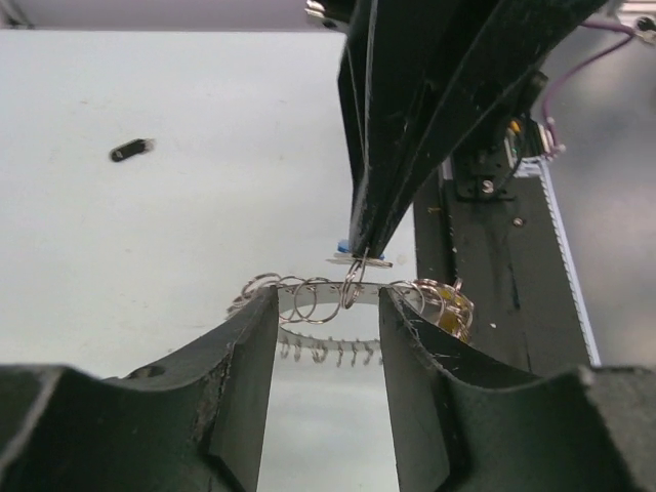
Of point (x=85, y=219) and point (x=412, y=175), which lies nearer to the camera? point (x=412, y=175)
How much distance separates the camera from point (x=126, y=107)? Answer in cm. 57.1 cm
Tell me: point (x=302, y=474) or point (x=98, y=171), which is nearer the camera? point (x=302, y=474)
Point (x=427, y=235) — depth? Answer in cm. 46.7 cm
Estimate depth: point (x=517, y=217). Answer in cm. 46.2 cm
